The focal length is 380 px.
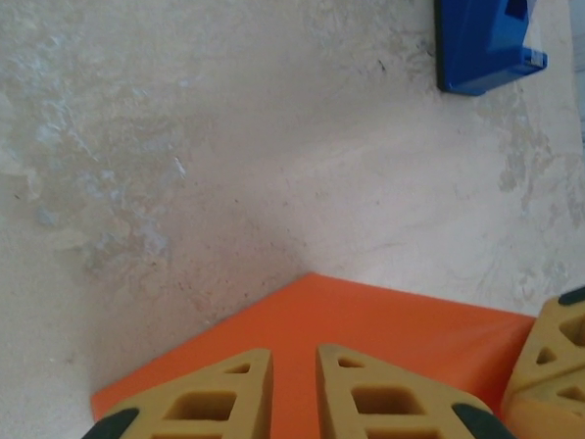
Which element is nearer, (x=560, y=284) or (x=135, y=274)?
(x=135, y=274)

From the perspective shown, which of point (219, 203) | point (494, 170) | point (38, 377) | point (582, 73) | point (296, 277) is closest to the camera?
point (38, 377)

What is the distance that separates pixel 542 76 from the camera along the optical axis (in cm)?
44.8

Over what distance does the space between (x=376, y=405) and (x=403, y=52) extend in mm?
305

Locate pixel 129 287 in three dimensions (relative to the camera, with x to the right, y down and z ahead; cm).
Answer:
(-8.5, 3.6, 19.9)

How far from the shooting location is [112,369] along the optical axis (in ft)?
0.638

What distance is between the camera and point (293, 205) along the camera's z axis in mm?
255

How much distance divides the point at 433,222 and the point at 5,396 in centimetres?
31.7

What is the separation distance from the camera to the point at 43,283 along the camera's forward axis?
0.581ft

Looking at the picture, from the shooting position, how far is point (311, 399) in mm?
146

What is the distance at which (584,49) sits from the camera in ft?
1.821

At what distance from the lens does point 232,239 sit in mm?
231

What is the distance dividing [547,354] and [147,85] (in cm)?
20.8

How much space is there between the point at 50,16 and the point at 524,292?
1.620ft

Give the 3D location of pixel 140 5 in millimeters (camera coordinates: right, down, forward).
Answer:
(-80, -113, 199)

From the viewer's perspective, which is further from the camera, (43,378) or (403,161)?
(403,161)

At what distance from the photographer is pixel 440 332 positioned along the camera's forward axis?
15.9cm

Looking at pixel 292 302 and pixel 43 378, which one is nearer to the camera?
pixel 43 378

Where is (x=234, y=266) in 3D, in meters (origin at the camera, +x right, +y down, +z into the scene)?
(-0.035, 0.028, 0.232)

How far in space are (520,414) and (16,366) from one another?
0.661 feet

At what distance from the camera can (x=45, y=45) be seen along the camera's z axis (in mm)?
176

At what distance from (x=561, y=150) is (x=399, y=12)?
0.317 meters

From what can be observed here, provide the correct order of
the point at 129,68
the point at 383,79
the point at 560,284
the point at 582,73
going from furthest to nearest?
the point at 582,73 → the point at 560,284 → the point at 383,79 → the point at 129,68
